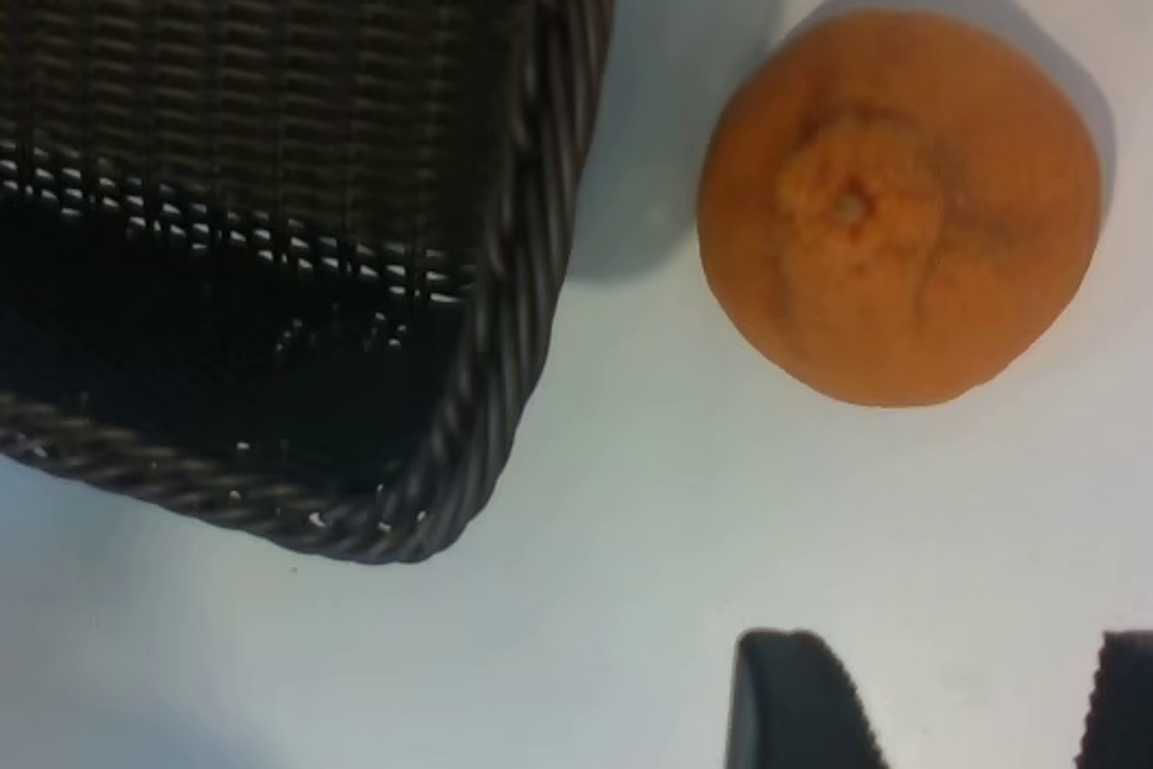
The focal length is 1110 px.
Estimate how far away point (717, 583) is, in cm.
34.1
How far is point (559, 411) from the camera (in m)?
0.35
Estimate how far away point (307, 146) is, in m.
0.37
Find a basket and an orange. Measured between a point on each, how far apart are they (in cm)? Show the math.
Basket: at (179, 168), depth: about 38.5 cm
Orange: at (902, 192), depth: about 24.7 cm
Difference across the image: about 19.9 cm
Depth difference = 38.5 - 24.7 = 13.8 cm
Straight-line distance = sqrt(difference across the image^2 + depth difference^2) = sqrt(19.9^2 + 13.8^2) = 24.2 cm
